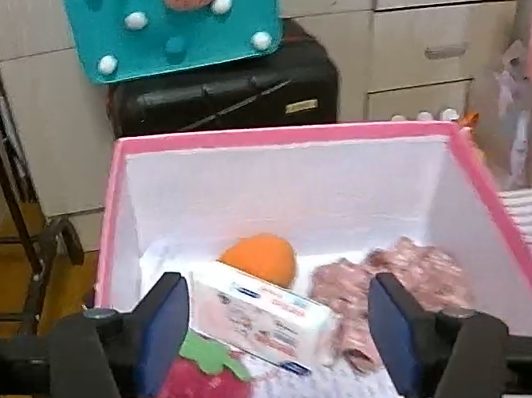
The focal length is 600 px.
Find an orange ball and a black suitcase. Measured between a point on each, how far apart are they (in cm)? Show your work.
Orange ball: pixel (260, 259), depth ~ 36.2 cm
Black suitcase: pixel (226, 98), depth ~ 87.2 cm
Gap in the image plane ~ 15.4 cm
Depth gap = 87.2 - 36.2 = 51.0 cm
Straight-line distance = sqrt(gap in the image plane**2 + depth gap**2) = sqrt(15.4**2 + 51.0**2) = 53.3 cm
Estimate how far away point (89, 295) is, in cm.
118.2
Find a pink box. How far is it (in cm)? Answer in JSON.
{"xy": [297, 134], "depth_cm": 34.9}
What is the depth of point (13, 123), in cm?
106.6
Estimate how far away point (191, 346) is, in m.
0.30
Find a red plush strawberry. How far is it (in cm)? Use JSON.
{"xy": [198, 384], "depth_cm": 28.9}
